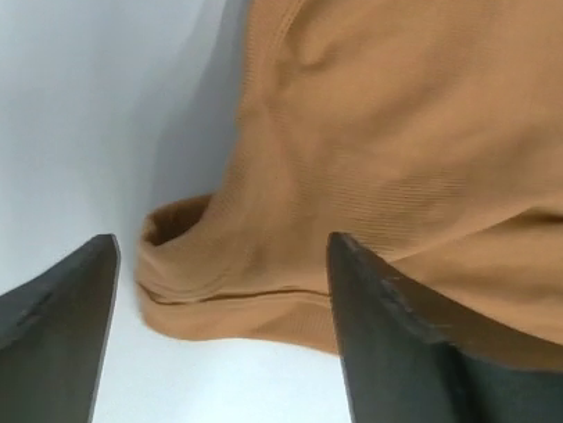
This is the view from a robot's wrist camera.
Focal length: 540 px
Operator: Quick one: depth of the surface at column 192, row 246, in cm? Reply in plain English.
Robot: The surface at column 192, row 246 has a depth from the camera of 20.8 cm.
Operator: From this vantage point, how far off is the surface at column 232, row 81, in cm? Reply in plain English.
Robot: In this image, the depth of the surface at column 232, row 81 is roughly 20.1 cm.
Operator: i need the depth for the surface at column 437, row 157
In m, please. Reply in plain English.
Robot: From where the picture was taken, the surface at column 437, row 157 is about 0.224 m away.
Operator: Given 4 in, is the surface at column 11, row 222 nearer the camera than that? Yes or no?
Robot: no
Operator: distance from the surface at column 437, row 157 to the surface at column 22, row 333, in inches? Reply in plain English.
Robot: Taking depth into account, the surface at column 437, row 157 and the surface at column 22, row 333 are 7.1 in apart.
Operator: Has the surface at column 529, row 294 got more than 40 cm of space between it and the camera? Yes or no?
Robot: no
